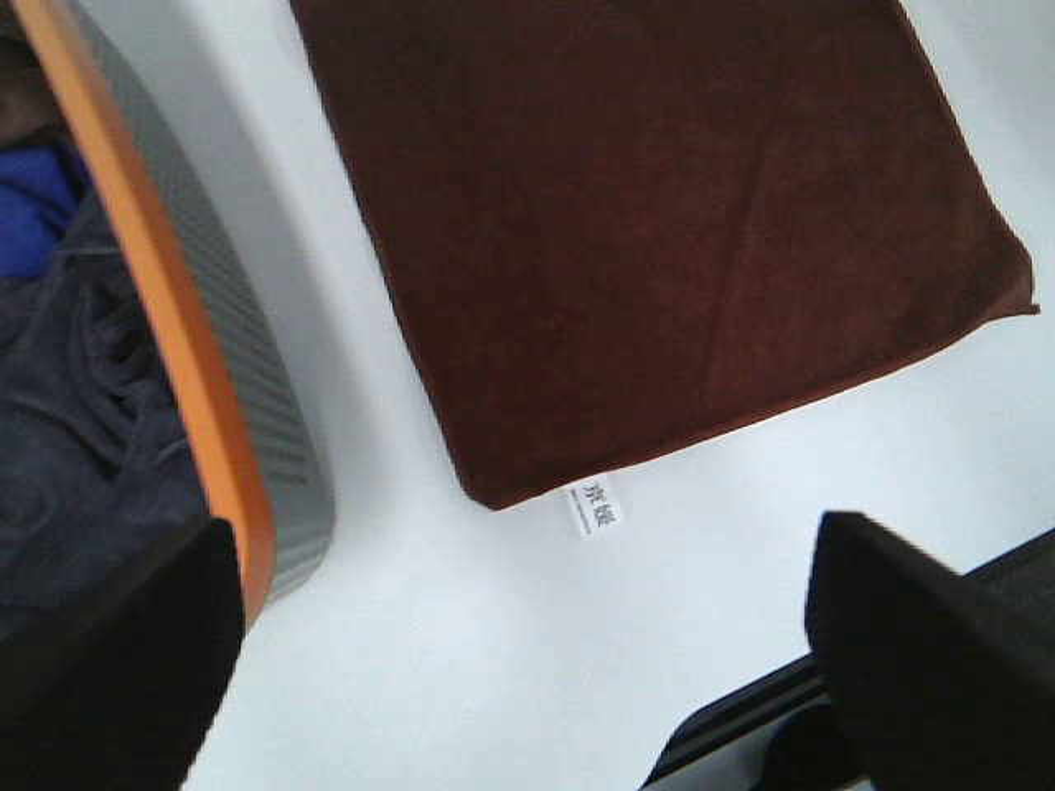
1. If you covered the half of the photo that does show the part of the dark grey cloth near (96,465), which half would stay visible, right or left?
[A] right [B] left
A
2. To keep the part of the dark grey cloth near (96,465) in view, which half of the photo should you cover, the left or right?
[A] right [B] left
A
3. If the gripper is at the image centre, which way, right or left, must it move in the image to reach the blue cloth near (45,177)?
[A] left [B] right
A
